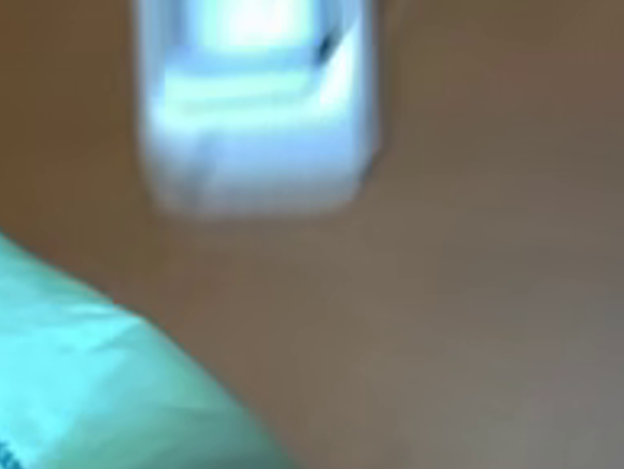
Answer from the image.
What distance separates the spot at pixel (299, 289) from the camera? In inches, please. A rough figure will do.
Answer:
18
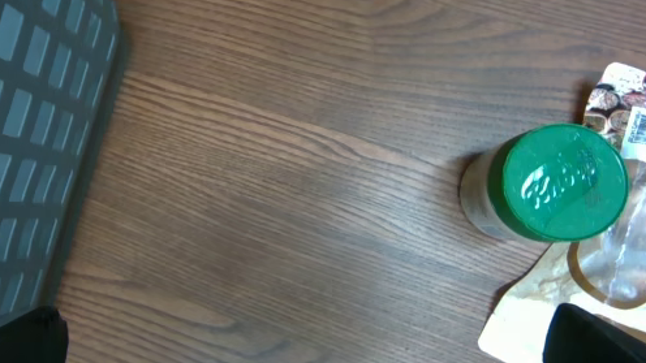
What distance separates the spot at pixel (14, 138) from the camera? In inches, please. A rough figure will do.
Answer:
9
